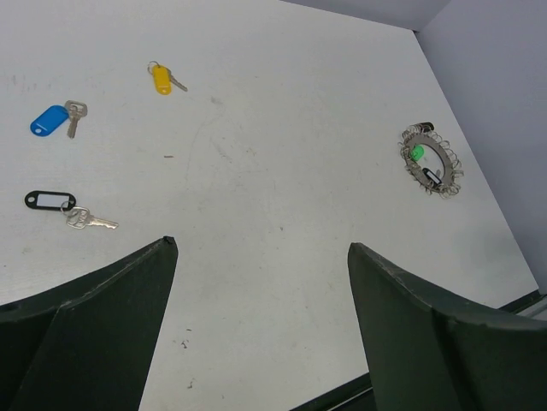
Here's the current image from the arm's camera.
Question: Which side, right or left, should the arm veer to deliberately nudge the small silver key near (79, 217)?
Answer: Left

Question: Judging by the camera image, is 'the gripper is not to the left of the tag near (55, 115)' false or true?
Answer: True

